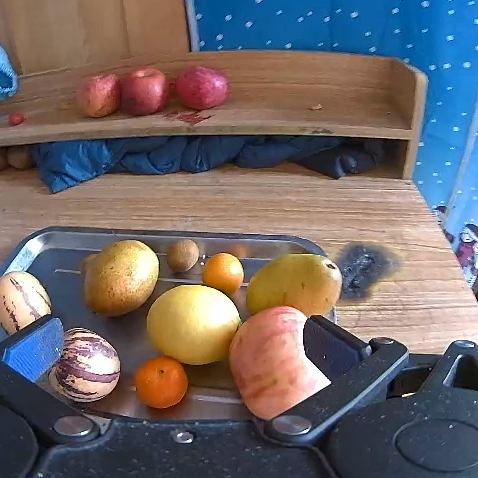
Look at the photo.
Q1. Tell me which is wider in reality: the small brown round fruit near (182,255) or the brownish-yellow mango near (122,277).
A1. The brownish-yellow mango.

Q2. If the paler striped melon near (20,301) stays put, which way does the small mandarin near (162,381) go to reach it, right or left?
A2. Left.

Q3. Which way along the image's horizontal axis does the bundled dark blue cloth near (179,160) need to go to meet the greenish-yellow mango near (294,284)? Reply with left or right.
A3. Right.

